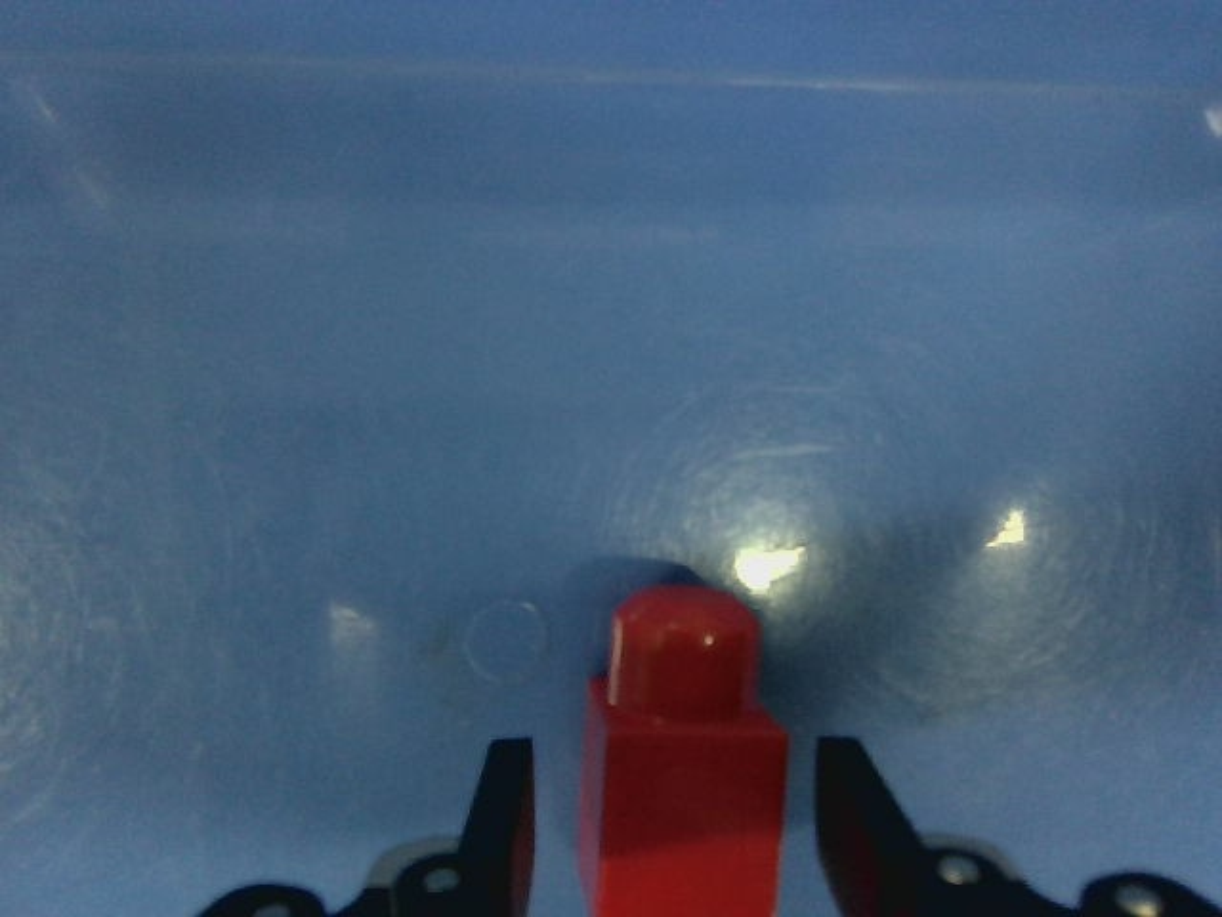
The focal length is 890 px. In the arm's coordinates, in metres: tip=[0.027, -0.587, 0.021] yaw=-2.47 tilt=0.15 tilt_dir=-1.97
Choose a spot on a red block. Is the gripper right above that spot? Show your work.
Red block: at (684, 765)
Going straight down, the gripper lands at: (684, 779)
Gap right in the picture ≈ -0.003 m
Gap up in the picture ≈ 0.009 m
Picture right, in the arm's axes = (cos(yaw), sin(yaw)) = (cos(-2.47), sin(-2.47)) = (-0.783, -0.622)
Picture up, in the arm's axes = (-sin(yaw), cos(yaw)) = (0.622, -0.783)
Move = gap right * picture right + gap up * picture up = -0.003 * (-0.783, -0.622) + 0.009 * (0.622, -0.783) = (0.008, -0.005) m
Goal = tip + move = (0.027, -0.587) + (0.008, -0.005) = (0.035, -0.592) m
Length of the move = sqrt(0.008^2 + (-0.005)^2) = 0.009 m
Lined up (within 0.02 m)? 0.009 < 0.02, so yes
